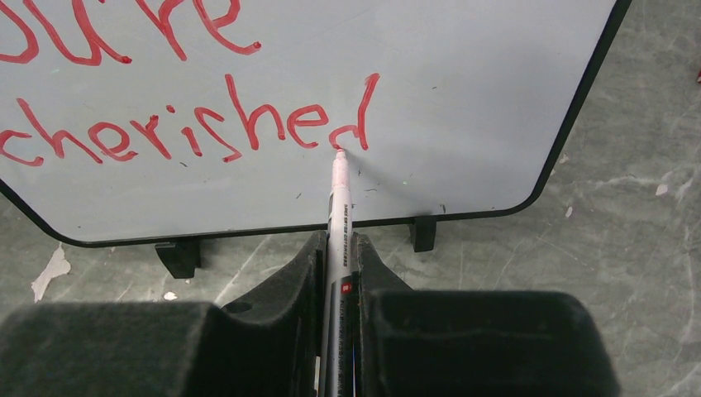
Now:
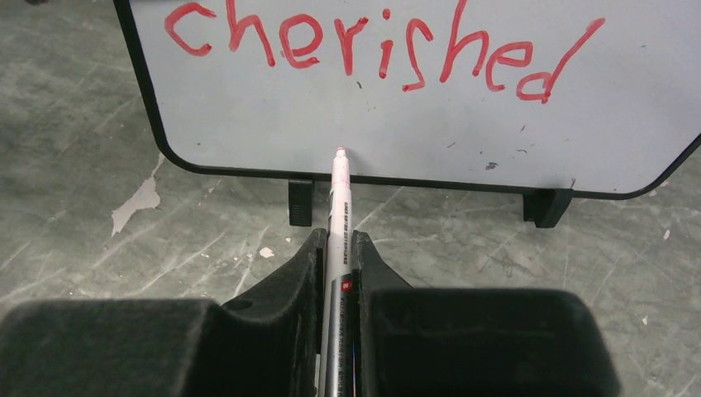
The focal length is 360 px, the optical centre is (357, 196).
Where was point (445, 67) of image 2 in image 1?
[250, 138]
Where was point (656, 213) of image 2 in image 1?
[556, 192]
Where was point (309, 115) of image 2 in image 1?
[156, 192]
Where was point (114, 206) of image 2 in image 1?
[32, 278]
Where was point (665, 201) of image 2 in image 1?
[566, 178]
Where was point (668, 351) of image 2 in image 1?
hidden
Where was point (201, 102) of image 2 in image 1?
[59, 199]
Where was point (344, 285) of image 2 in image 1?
moved
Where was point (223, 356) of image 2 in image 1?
on the gripper
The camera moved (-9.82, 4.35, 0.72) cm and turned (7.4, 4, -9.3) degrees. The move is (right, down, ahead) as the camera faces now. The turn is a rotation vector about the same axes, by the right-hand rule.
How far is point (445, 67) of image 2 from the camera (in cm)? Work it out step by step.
Match in image 1: (250, 138)
Lens distortion: small
Corrected for the turn = (250, 138) rotated by (-7.4, -4, 9.3) degrees = (231, 165)
Disparity in x = 231 - 445 = -214 px
Pixels from centre = 231 - 357 = -126 px
Depth = (focal length × move right - pixels from centre × move ahead) / disparity = (360 × (-9.82) - (-126) × 0.72) / (-214) = (-3535.2 - (-90.72)) / (-214) = -3444.48 / (-214) = 16.1 cm
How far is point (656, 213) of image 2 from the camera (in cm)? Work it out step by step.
Match in image 1: (556, 192)
Lens distortion: small
Corrected for the turn = (556, 192) rotated by (-7.4, -4, 9.3) degrees = (521, 267)
Disparity in x = 521 - 656 = -135 px
Pixels from centre = 521 - 357 = 164 px
Depth = (focal length × move right - pixels from centre × move ahead) / disparity = (360 × (-9.82) - 164 × 0.72) / (-135) = (-3535.2 - 118.08) / (-135) = -3653.28 / (-135) = 27.1 cm
